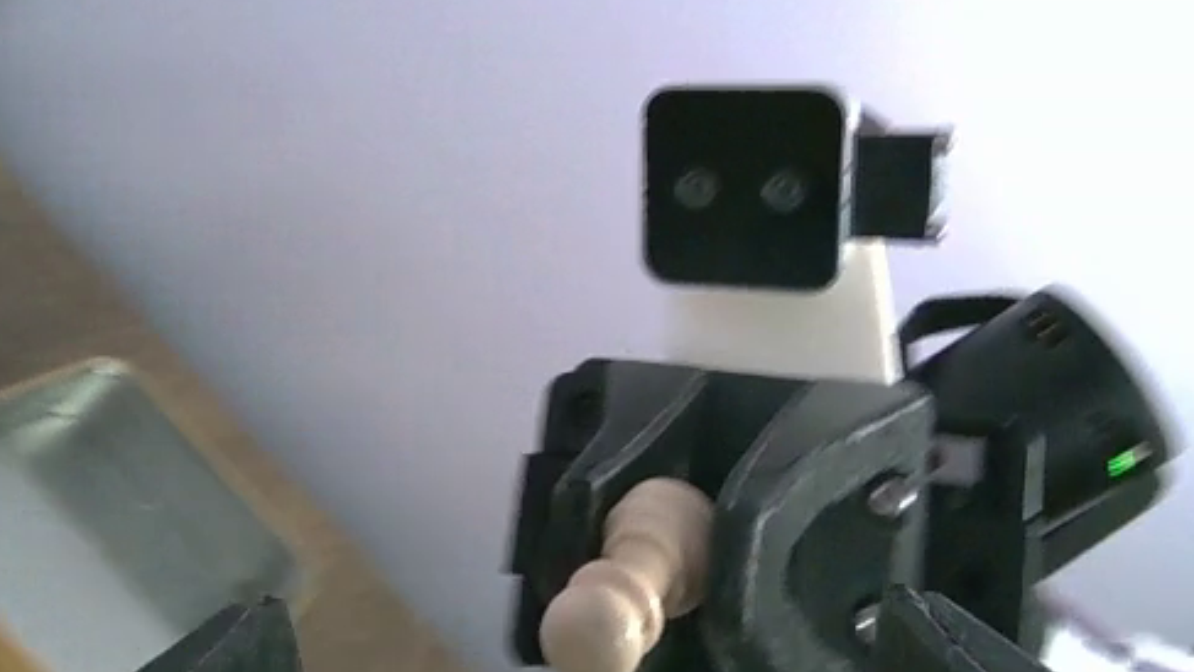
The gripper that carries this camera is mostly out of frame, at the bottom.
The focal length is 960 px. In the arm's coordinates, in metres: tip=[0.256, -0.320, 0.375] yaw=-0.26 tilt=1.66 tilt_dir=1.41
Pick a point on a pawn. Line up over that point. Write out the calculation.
Pawn: at (601, 626)
Where the gripper would land: below the picture
Error right in the picture: about 0.002 m
Error up in the picture: about 0.006 m
Picture right, in the arm's axes = (cos(yaw), sin(yaw)) = (cos(-0.26), sin(-0.26)) = (0.966, -0.257)
Picture up, in the arm's axes = (-sin(yaw), cos(yaw)) = (0.257, 0.966)
Move = error right * picture right + error up * picture up = 0.002 * (0.966, -0.257) + 0.006 * (0.257, 0.966) = (0.003, 0.005) m
Goal = tip + move = (0.256, -0.320) + (0.003, 0.005) = (0.259, -0.315) m
Distance to move = sqrt(0.003^2 + 0.005^2) = 0.006 m
Lined up to begin with (within 0.02 m)? 0.006 < 0.02, so yes
